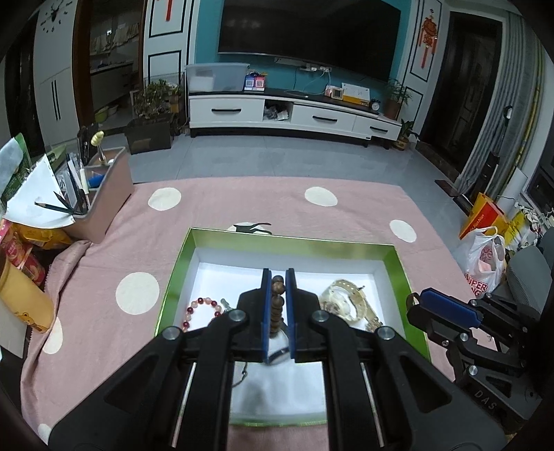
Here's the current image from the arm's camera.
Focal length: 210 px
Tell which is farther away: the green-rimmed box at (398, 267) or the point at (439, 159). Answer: the point at (439, 159)
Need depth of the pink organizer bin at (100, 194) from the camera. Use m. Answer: around 0.270 meters
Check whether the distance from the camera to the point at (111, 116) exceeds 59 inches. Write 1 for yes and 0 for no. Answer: 1
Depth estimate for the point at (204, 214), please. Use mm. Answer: around 367 millimeters
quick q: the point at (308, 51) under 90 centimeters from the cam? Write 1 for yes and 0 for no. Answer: 0
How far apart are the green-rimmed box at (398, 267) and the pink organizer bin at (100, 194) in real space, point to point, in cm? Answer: around 47.6 centimeters
